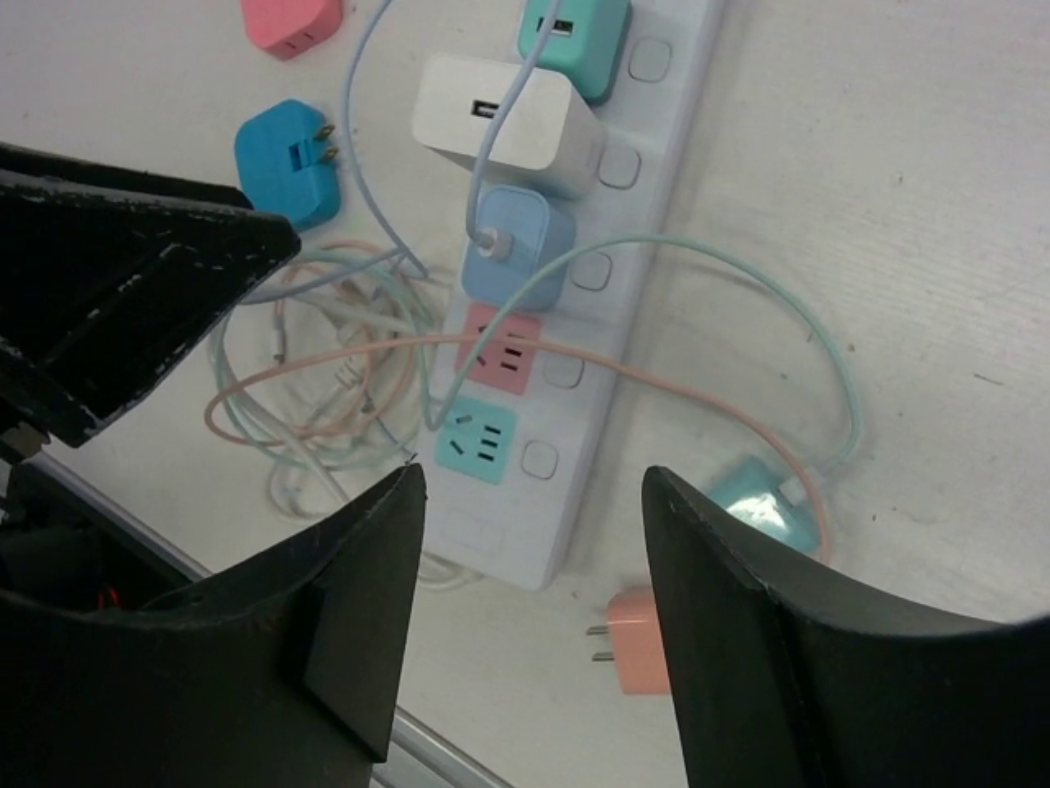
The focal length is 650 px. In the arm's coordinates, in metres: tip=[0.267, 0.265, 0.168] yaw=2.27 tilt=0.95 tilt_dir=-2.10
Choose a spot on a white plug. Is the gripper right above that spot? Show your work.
White plug: at (458, 104)
Where the gripper would land: (680, 442)
Offset right in the picture: about -0.053 m
Offset up in the picture: about 0.119 m
Picture right, in the arm's axes = (cos(yaw), sin(yaw)) = (cos(2.27), sin(2.27)) = (-0.644, 0.765)
Picture up, in the arm's axes = (-sin(yaw), cos(yaw)) = (-0.765, -0.644)
Move = offset right * picture right + offset up * picture up = -0.053 * (-0.644, 0.765) + 0.119 * (-0.765, -0.644) = (-0.057, -0.117) m
New position = tip + move = (0.267, 0.265) + (-0.057, -0.117) = (0.210, 0.148) m
Length of the move = sqrt((-0.057)^2 + (-0.117)^2) = 0.130 m
Lined up (within 0.02 m)? 0.130 >= 0.02, so no
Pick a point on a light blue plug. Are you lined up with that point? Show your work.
Light blue plug: at (517, 238)
Where the gripper would land: (680, 442)
Offset right in the picture: about -0.039 m
Offset up in the picture: about 0.076 m
Picture right, in the arm's axes = (cos(yaw), sin(yaw)) = (cos(2.27), sin(2.27)) = (-0.644, 0.765)
Picture up, in the arm's axes = (-sin(yaw), cos(yaw)) = (-0.765, -0.644)
Move = offset right * picture right + offset up * picture up = -0.039 * (-0.644, 0.765) + 0.076 * (-0.765, -0.644) = (-0.033, -0.079) m
New position = tip + move = (0.267, 0.265) + (-0.033, -0.079) = (0.234, 0.186) m
Length of the move = sqrt((-0.033)^2 + (-0.079)^2) = 0.086 m
Lined up (within 0.02 m)? 0.086 >= 0.02, so no
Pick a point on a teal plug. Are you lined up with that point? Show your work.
Teal plug: at (575, 25)
Where the gripper would land: (680, 442)
Offset right in the picture: about -0.015 m
Offset up in the picture: about 0.143 m
Picture right, in the arm's axes = (cos(yaw), sin(yaw)) = (cos(2.27), sin(2.27)) = (-0.644, 0.765)
Picture up, in the arm's axes = (-sin(yaw), cos(yaw)) = (-0.765, -0.644)
Move = offset right * picture right + offset up * picture up = -0.015 * (-0.644, 0.765) + 0.143 * (-0.765, -0.644) = (-0.100, -0.104) m
New position = tip + move = (0.267, 0.265) + (-0.100, -0.104) = (0.167, 0.161) m
Length of the move = sqrt((-0.100)^2 + (-0.104)^2) = 0.144 m
Lined up (within 0.02 m)? 0.144 >= 0.02, so no
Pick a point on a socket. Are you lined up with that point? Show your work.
Socket: at (648, 214)
Where the gripper would land: (680, 442)
Offset right in the picture: about -0.006 m
Offset up in the picture: about 0.094 m
Picture right, in the arm's axes = (cos(yaw), sin(yaw)) = (cos(2.27), sin(2.27)) = (-0.644, 0.765)
Picture up, in the arm's axes = (-sin(yaw), cos(yaw)) = (-0.765, -0.644)
Move = offset right * picture right + offset up * picture up = -0.006 * (-0.644, 0.765) + 0.094 * (-0.765, -0.644) = (-0.068, -0.065) m
New position = tip + move = (0.267, 0.265) + (-0.068, -0.065) = (0.199, 0.200) m
Length of the move = sqrt((-0.068)^2 + (-0.065)^2) = 0.094 m
Lined up (within 0.02 m)? 0.094 >= 0.02, so no
